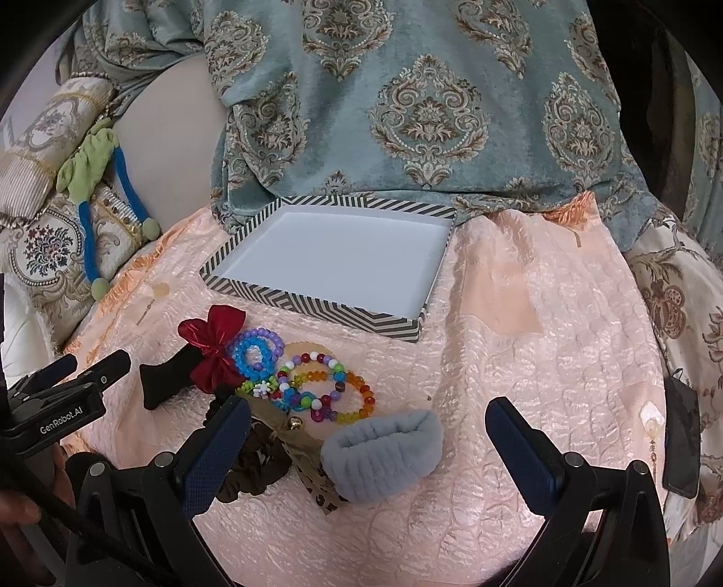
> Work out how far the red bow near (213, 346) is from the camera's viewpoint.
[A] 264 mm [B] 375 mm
[A] 264 mm
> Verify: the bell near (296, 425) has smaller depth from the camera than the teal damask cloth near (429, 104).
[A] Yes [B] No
[A] Yes
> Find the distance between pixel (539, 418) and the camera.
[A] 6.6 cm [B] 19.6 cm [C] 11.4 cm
[B] 19.6 cm
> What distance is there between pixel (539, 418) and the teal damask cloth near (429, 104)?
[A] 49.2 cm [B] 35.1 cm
[A] 49.2 cm
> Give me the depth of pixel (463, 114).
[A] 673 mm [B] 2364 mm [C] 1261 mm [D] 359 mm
[D] 359 mm
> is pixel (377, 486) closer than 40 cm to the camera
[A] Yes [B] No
[A] Yes
